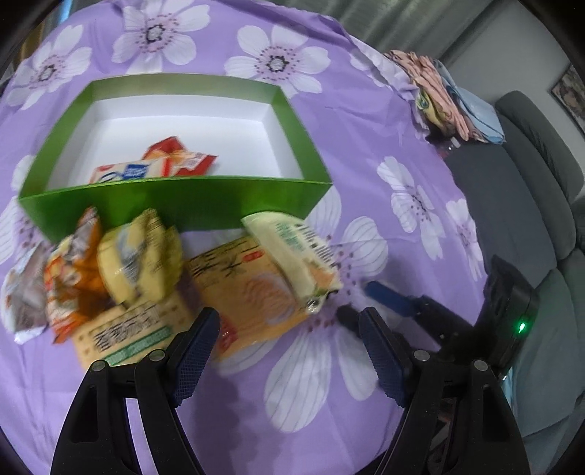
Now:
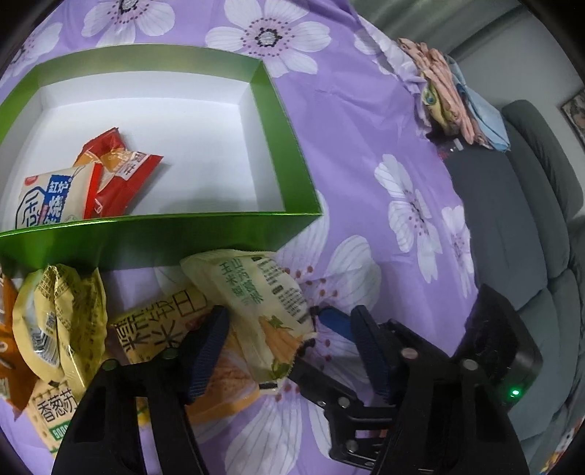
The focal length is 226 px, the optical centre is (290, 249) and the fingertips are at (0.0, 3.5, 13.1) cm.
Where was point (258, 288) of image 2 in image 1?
[301, 243]
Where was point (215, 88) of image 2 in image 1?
[243, 109]
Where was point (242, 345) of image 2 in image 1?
[290, 277]
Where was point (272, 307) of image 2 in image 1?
[311, 255]
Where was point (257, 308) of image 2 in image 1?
[301, 254]
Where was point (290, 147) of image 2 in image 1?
[308, 147]
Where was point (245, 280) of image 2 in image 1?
[292, 237]
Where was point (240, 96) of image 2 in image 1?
[264, 114]
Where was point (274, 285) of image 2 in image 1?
[311, 243]
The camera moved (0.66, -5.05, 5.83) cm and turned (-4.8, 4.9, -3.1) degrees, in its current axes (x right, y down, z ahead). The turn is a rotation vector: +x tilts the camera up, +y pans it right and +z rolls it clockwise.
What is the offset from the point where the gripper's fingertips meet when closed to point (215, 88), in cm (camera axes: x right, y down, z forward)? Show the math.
Match in image 1: (243, 109)
Lens distortion: too large to triangulate
Estimated depth ~ 19.5 cm
Right of the camera ~ -8.3 cm
Down from the camera ~ -18.1 cm
From the fingertips = (right, down, depth) - fingertips = (-8.3, -18.1, 19.5) - (0.0, 3.5, 13.1) = (-8.3, -21.6, 6.4) cm
Between the fingers? no
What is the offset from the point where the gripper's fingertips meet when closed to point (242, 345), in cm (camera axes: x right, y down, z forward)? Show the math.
Match in image 1: (290, 277)
Lens distortion: too large to triangulate
Estimated depth ~ 11.4 cm
Right of the camera ~ -2.6 cm
Down from the camera ~ 5.2 cm
From the fingertips = (right, down, depth) - fingertips = (-2.6, 5.2, 11.4) - (0.0, 3.5, 13.1) = (-2.6, 1.7, -1.7) cm
Between the fingers? maybe
